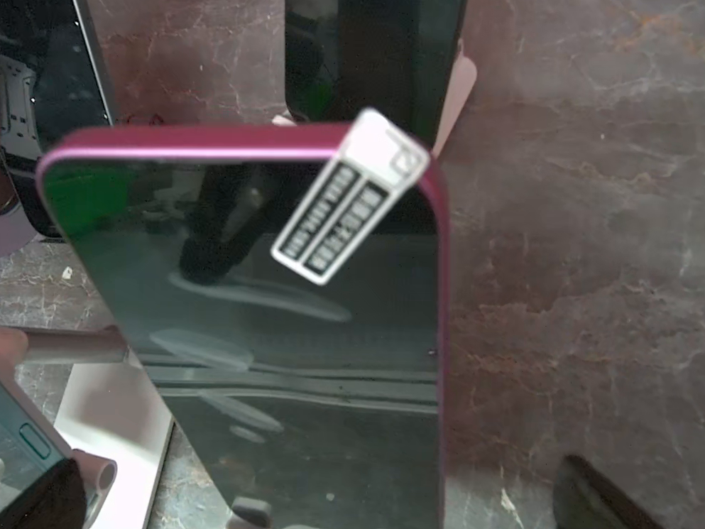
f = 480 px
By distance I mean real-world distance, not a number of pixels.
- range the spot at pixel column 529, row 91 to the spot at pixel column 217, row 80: 186 millimetres
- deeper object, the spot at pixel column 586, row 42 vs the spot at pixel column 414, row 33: the spot at pixel column 586, row 42
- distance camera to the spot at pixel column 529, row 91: 250 millimetres
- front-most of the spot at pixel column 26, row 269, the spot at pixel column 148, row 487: the spot at pixel column 148, row 487
